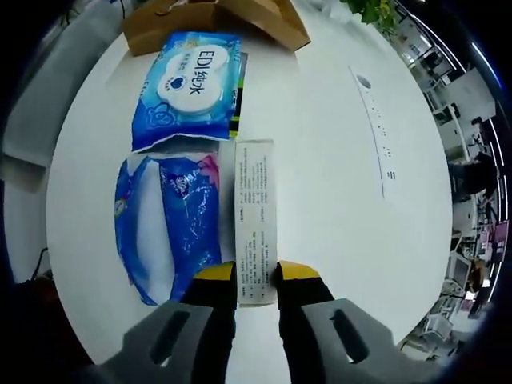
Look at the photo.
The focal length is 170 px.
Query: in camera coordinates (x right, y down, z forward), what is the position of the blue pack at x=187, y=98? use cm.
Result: (-6.7, -8.9, 13.7)
